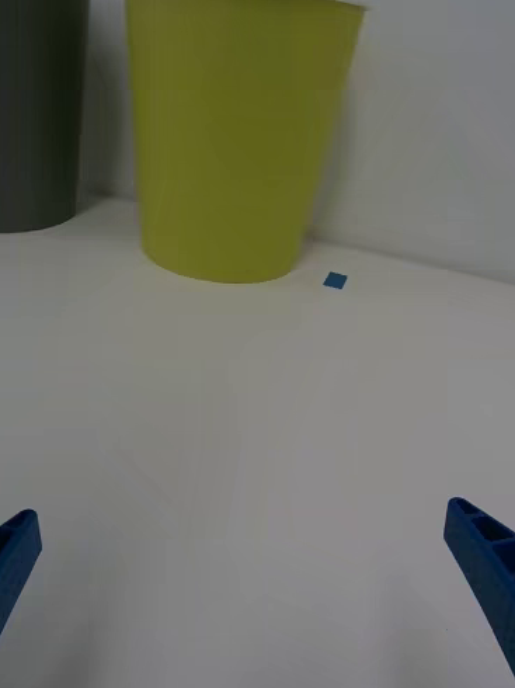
What distance separates the point at x=177, y=367 from the camera?
(A) 37.5 cm
(B) 71.7 cm
A
depth from camera for the point at x=445, y=122
(A) 55.5 cm
(B) 208.5 cm
(C) 134.1 cm
(D) 86.3 cm
A
Does the point at x=61, y=30 lie beyond 30 cm of the camera?
(A) Yes
(B) No
A
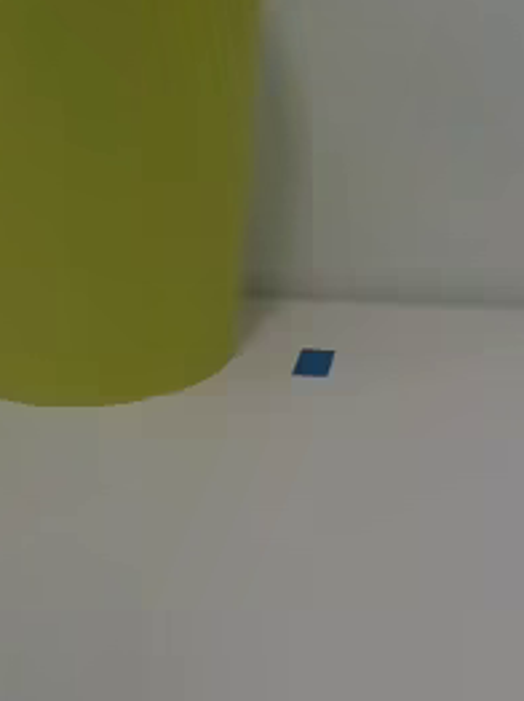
What distance separates the point at x=266, y=111 from the camera?
(A) 63.3 cm
(B) 283.1 cm
(C) 133.8 cm
A
depth from camera for the point at x=479, y=250
(A) 112.2 cm
(B) 65.0 cm
B
Does the point at x=487, y=410 lie beyond 73 cm of the camera?
(A) Yes
(B) No
B
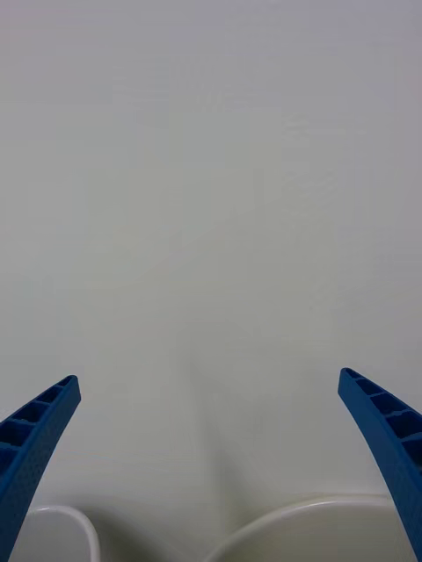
What distance separates the point at x=81, y=213 from the camera?
(A) 35.6 cm
(B) 17.3 cm
(C) 24.8 cm
C
depth from camera for the point at x=52, y=171
(A) 25.2 cm
(B) 12.6 cm
A
Does the point at x=252, y=532 lie beyond 30 cm of the camera?
(A) Yes
(B) No
B
